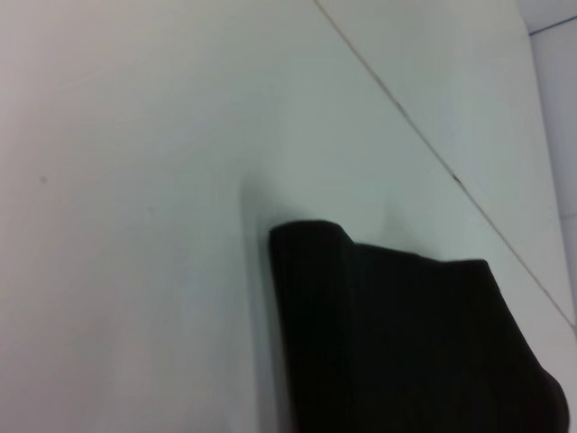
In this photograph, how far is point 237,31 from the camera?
240 millimetres

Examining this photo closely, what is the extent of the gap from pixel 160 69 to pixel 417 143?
0.826 ft

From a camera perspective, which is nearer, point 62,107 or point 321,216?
point 62,107

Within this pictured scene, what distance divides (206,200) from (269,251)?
39 mm

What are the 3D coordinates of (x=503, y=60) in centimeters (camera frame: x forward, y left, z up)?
(74.1, -29.5, 21.3)

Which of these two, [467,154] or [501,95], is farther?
[501,95]

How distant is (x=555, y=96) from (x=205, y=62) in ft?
2.87

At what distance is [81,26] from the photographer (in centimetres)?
17.0

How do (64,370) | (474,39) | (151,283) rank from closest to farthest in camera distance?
(64,370) → (151,283) → (474,39)

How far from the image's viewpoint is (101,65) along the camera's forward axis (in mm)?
172

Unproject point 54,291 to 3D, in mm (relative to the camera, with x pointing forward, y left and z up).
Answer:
(142, 58, -18)

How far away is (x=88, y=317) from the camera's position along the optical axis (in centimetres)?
14.9

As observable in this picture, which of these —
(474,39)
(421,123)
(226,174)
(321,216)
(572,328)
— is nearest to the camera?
(226,174)

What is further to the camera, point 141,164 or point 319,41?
point 319,41

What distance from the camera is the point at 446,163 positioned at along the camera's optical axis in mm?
448

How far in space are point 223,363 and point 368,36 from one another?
0.26 meters

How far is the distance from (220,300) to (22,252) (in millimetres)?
73

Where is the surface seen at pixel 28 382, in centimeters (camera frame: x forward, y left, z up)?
(13.1, 6.0, -3.9)

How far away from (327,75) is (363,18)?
0.268 ft

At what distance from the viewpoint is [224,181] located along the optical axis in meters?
0.21

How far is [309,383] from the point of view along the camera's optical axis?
0.21m

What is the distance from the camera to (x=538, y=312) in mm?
610

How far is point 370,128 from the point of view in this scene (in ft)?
1.10
